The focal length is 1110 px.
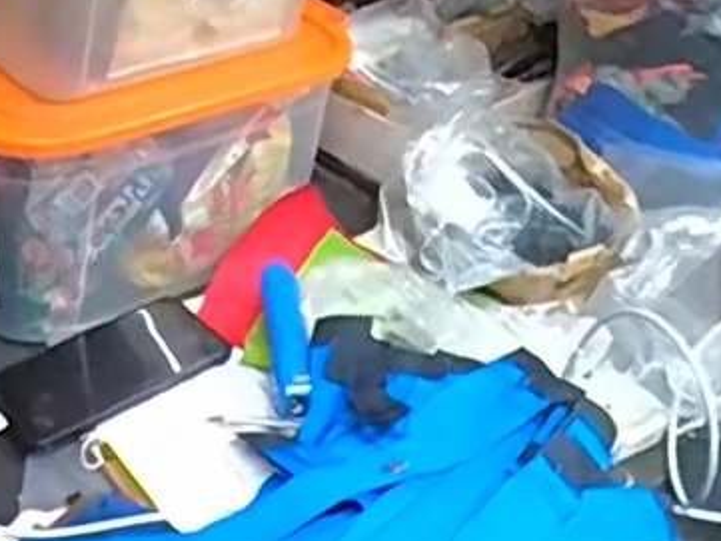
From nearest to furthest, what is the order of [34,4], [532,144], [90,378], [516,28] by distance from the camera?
1. [34,4]
2. [90,378]
3. [532,144]
4. [516,28]

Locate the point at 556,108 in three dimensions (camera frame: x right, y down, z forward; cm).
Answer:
(16.8, -14.0, 97.2)

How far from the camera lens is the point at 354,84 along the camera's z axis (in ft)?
3.17

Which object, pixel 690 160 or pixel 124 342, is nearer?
pixel 124 342

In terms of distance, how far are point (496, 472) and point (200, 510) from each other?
0.596 ft

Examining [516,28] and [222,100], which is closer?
[222,100]

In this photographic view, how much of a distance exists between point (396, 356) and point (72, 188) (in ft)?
0.80

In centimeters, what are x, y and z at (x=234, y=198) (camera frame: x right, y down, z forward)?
(-9.5, -5.4, 83.6)

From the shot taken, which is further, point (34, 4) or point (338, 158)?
point (338, 158)

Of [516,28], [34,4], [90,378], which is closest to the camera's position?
[34,4]

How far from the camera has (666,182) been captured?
94.3 cm

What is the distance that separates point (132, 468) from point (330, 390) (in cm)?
13.7

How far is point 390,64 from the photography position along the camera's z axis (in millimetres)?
1033

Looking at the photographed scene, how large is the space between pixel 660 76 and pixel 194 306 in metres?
0.41

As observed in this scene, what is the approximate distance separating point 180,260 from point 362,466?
24.3cm

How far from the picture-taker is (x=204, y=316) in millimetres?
852

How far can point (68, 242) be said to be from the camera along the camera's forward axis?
75.2cm

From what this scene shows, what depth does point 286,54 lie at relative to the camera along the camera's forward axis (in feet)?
2.67

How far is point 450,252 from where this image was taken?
838 millimetres

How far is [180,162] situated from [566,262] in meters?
0.30

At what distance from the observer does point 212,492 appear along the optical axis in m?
0.71

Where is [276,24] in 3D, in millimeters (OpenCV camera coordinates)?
(-63, -184, 821)

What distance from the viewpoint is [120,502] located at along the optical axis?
68.3cm
